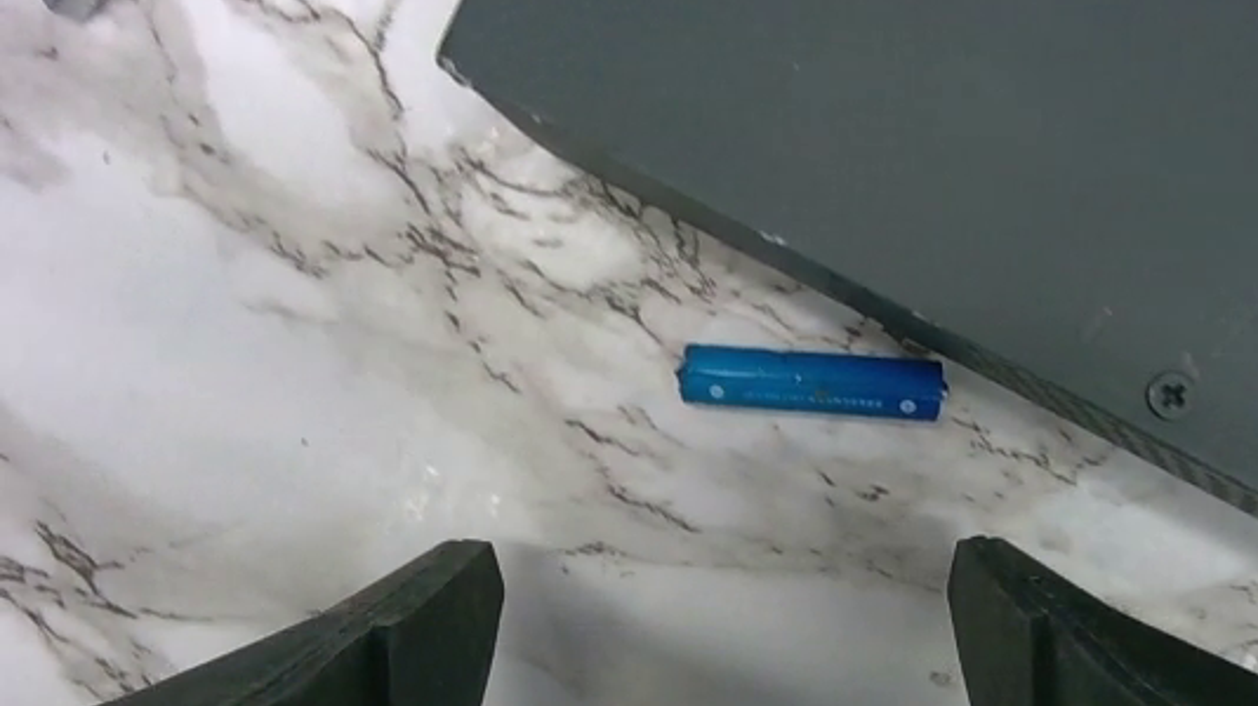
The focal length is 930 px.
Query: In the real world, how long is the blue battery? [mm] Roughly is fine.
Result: 43 millimeters
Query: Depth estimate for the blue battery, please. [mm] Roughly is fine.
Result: 150 millimeters
